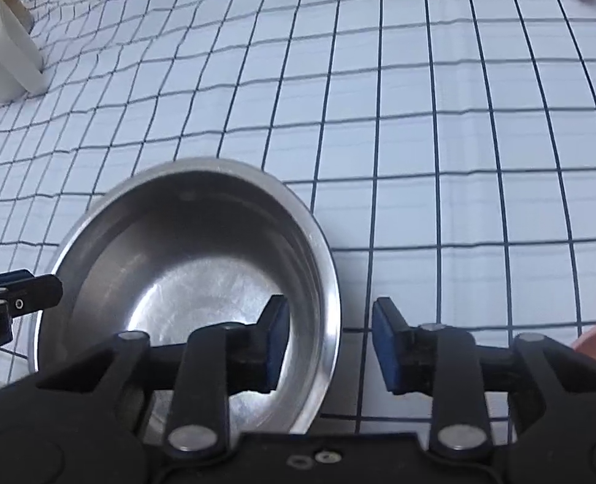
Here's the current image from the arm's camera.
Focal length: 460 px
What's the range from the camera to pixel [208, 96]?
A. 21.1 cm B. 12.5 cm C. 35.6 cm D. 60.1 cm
C
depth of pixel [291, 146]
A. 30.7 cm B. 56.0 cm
A
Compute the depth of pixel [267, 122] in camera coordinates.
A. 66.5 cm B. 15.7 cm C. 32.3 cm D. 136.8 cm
C
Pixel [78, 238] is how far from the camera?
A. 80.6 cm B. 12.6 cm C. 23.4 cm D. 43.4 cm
C
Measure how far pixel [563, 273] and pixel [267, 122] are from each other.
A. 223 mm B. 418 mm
A
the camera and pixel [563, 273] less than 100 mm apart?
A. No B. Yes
A
